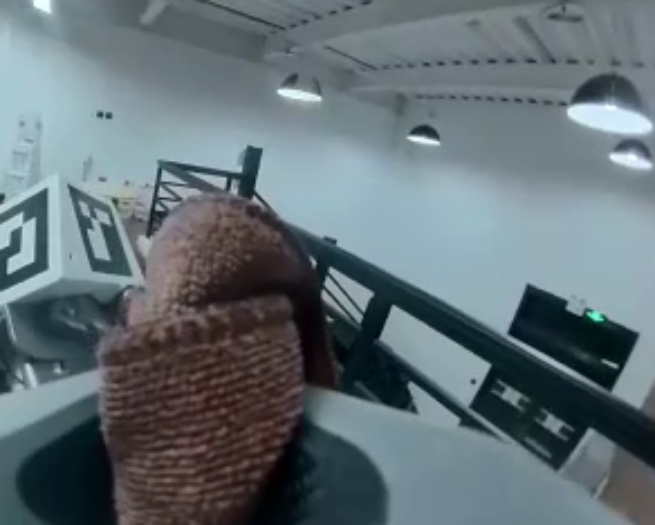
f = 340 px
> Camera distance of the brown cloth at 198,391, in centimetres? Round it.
7
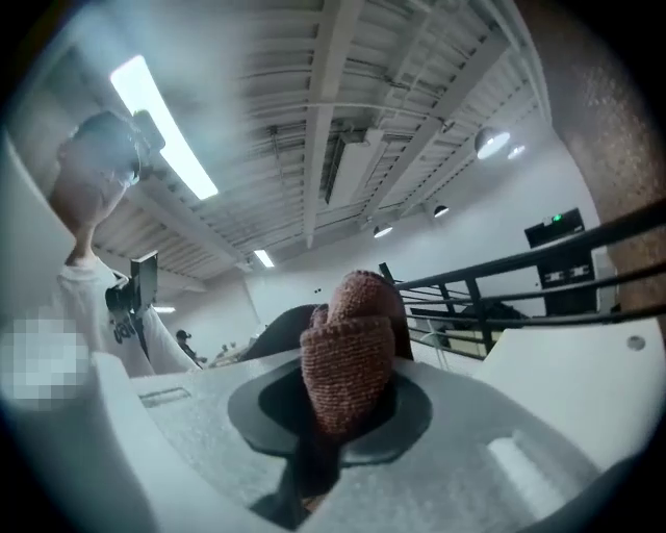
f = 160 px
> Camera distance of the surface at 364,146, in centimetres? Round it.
162
